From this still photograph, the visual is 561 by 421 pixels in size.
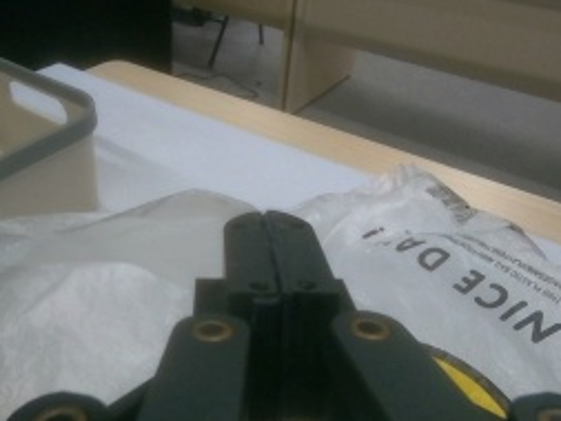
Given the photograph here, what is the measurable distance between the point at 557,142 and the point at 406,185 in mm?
2042

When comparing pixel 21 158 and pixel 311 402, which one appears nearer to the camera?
pixel 311 402

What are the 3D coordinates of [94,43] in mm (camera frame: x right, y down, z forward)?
(-586, -528, 1464)

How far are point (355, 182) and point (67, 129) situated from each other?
0.26 metres

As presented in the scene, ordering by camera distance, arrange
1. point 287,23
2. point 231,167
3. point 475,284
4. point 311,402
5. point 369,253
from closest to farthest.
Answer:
1. point 311,402
2. point 475,284
3. point 369,253
4. point 231,167
5. point 287,23

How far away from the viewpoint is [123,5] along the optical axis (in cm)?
150.5

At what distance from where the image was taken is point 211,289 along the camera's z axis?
0.09 metres

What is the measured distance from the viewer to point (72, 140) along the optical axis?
0.32m

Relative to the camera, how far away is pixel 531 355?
244mm

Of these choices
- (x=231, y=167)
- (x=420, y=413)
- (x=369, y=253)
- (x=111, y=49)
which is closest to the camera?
(x=420, y=413)

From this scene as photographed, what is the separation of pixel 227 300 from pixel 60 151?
0.910ft

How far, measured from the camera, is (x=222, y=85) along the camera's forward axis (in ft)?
7.20

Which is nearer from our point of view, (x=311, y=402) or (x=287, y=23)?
(x=311, y=402)

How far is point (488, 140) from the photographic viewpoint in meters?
2.05

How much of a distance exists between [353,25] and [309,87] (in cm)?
41.4

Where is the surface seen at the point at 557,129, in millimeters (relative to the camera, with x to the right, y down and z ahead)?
(1157, -341, 2188)

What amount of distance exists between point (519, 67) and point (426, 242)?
145.2 cm

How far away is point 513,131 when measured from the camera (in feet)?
7.03

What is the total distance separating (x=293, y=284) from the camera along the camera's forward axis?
0.271 ft

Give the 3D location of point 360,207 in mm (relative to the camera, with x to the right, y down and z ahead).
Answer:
(52, -2, 330)

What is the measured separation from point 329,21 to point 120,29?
723mm

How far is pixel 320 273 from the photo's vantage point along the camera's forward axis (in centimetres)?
8.6

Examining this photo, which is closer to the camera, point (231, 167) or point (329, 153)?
point (231, 167)
